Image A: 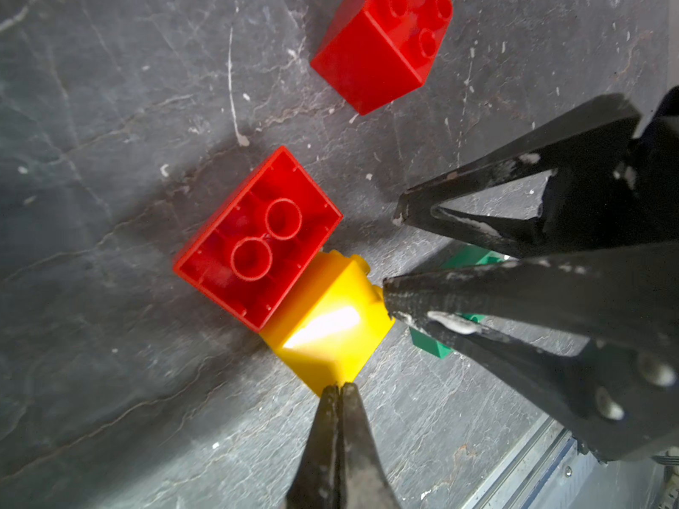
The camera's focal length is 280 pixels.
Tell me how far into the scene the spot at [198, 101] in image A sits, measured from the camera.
Its depth is about 10 centimetres.

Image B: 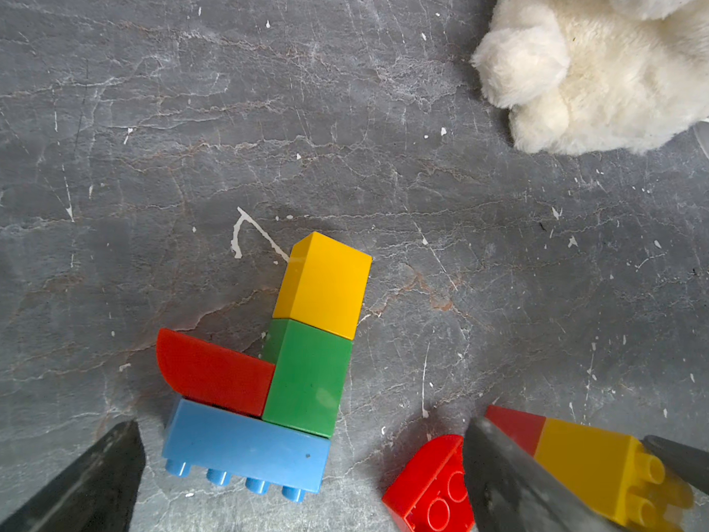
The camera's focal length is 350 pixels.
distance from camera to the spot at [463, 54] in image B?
Roughly 27 centimetres from the viewpoint.

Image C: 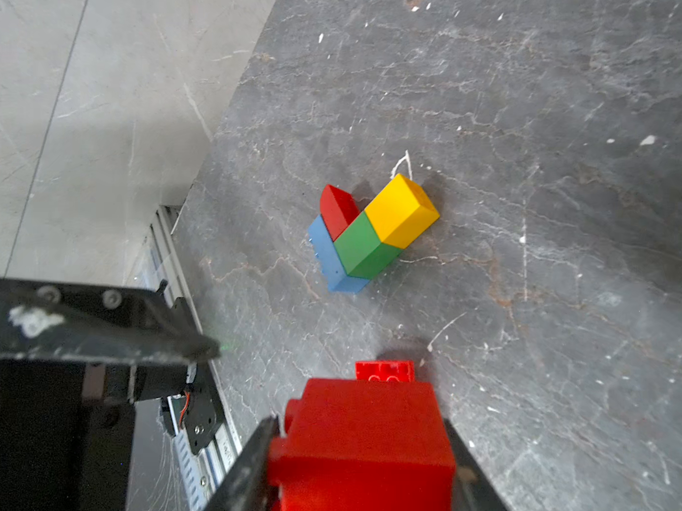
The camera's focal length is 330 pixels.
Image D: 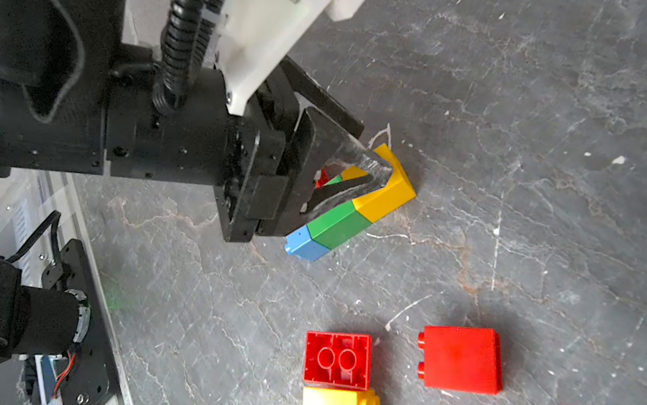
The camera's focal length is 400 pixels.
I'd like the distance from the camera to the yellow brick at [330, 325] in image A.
About 10 centimetres from the camera.

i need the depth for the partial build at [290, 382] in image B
I'd say 14 centimetres.

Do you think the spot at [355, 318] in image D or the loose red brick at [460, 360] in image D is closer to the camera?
It's the loose red brick at [460, 360] in image D.

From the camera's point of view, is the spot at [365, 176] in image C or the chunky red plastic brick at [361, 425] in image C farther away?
The spot at [365, 176] in image C is more distant.

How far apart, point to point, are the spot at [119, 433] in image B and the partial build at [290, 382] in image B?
Somewhere around 7 centimetres.

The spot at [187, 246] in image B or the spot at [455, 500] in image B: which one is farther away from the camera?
The spot at [455, 500] in image B.

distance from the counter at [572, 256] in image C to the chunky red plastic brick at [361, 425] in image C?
Best guess: 16 centimetres.

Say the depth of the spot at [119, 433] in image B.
Somewhere near 8 centimetres.

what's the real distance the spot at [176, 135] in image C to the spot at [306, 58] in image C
Straight line: 31 centimetres.

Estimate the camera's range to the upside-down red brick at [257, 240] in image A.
Somewhere near 9 centimetres.

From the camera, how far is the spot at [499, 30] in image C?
It's 23 centimetres away.

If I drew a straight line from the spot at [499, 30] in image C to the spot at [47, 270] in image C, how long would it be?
76 centimetres or so.

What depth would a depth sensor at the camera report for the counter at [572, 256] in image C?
It's roughly 18 centimetres from the lens.

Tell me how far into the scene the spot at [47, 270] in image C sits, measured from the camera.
I'd estimate 62 centimetres.

